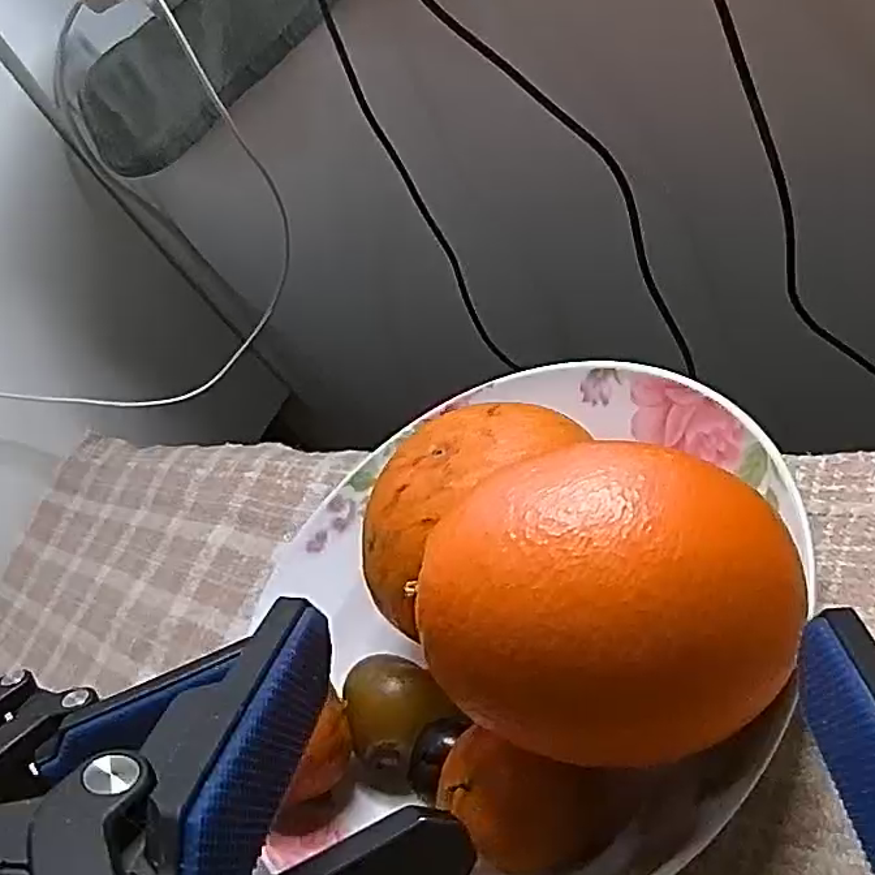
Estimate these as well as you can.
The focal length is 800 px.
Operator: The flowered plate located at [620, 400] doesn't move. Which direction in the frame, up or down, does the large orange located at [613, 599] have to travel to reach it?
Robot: up
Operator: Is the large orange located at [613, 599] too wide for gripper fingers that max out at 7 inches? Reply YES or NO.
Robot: NO
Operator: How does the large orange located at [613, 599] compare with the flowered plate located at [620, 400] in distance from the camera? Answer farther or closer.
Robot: closer
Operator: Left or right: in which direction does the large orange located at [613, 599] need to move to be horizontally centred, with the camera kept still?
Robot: left
